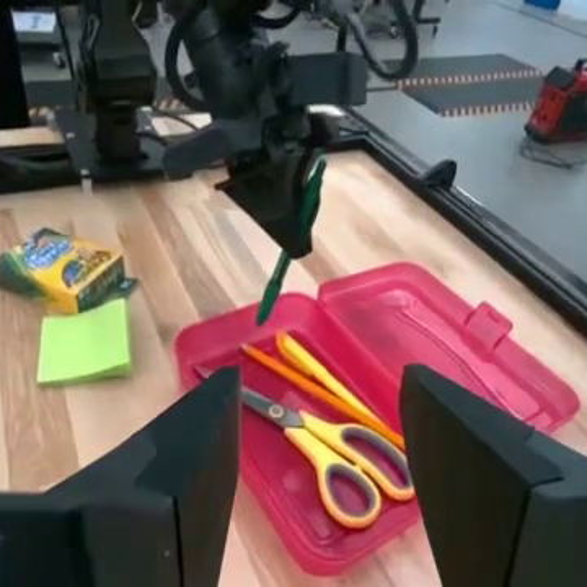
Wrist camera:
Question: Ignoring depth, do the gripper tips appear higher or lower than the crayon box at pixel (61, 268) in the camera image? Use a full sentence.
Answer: In the camera image, the gripper tips appear lower than the crayon box at pixel (61, 268).

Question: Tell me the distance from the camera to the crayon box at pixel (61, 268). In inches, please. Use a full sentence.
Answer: Looking through the camera, the crayon box at pixel (61, 268) is about 19.5 inches away.

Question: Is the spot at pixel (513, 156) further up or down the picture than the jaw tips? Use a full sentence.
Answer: The spot at pixel (513, 156) is further up in the picture.

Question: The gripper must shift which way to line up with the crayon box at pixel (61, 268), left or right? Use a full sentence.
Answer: The crayon box at pixel (61, 268) is positioned to the gripper's left.

